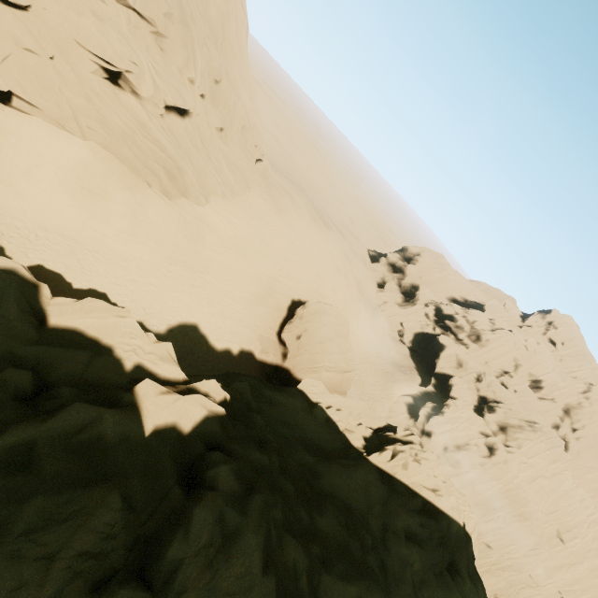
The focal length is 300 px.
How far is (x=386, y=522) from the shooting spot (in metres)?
12.9

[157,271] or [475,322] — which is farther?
[475,322]

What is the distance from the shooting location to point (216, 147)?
100 ft

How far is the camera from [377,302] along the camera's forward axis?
65062 mm

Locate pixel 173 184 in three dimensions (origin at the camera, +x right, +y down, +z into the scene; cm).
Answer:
(-1074, -978, 2555)

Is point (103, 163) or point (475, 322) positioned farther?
point (475, 322)

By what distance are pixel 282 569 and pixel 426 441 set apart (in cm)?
3477

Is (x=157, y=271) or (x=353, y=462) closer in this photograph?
(x=353, y=462)

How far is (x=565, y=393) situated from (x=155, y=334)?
6532 cm

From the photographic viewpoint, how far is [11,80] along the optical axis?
53.0ft

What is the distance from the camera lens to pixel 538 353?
52.2m

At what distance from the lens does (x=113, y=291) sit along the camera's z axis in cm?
2020

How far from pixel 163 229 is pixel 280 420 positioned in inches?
731

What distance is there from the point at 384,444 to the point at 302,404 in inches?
226

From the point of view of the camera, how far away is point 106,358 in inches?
276

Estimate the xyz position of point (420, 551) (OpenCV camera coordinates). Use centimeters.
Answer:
(522, 1090, 1289)

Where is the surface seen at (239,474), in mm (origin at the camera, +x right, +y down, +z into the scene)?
(-1335, 3941, 6727)

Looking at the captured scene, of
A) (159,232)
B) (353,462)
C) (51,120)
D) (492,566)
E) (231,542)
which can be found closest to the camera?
(231,542)

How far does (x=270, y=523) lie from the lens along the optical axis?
21.1 feet

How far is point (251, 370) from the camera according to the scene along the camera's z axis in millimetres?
25953

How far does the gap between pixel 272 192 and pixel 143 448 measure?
131 feet

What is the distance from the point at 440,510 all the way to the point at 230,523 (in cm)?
1372

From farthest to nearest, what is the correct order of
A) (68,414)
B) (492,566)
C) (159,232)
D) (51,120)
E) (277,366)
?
1. (492,566)
2. (277,366)
3. (159,232)
4. (51,120)
5. (68,414)
